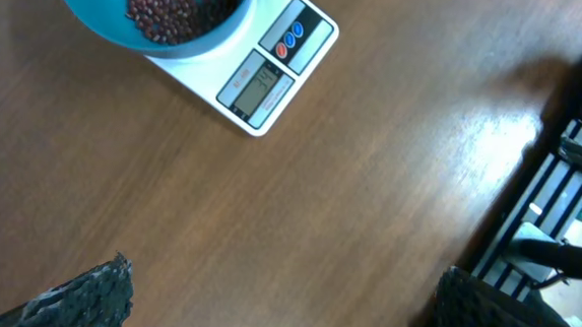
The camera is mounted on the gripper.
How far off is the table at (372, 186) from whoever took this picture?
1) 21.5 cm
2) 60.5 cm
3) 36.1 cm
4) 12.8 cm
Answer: 3
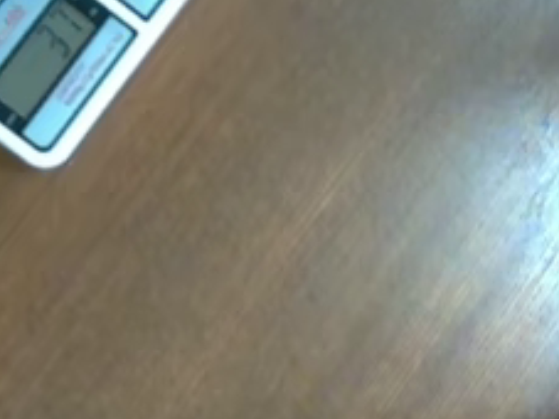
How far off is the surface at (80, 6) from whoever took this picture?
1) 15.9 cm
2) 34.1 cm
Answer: 2
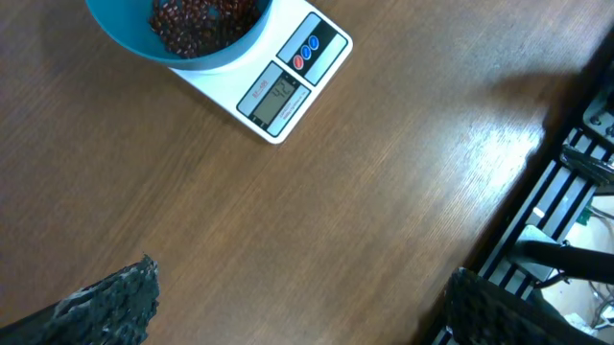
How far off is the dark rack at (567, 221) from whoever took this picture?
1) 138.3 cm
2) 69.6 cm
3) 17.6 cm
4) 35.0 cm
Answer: 4
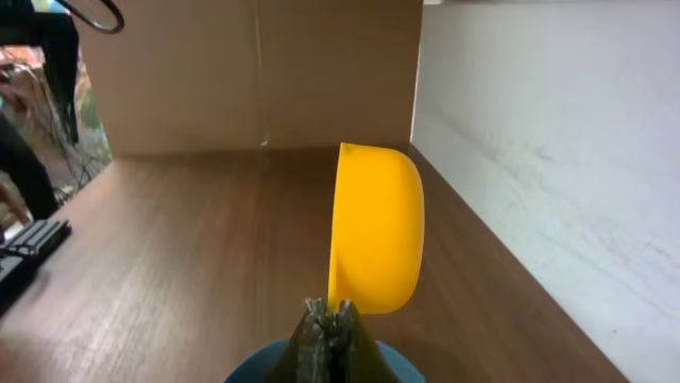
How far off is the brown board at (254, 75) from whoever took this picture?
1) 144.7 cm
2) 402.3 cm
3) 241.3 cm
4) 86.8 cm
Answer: 4
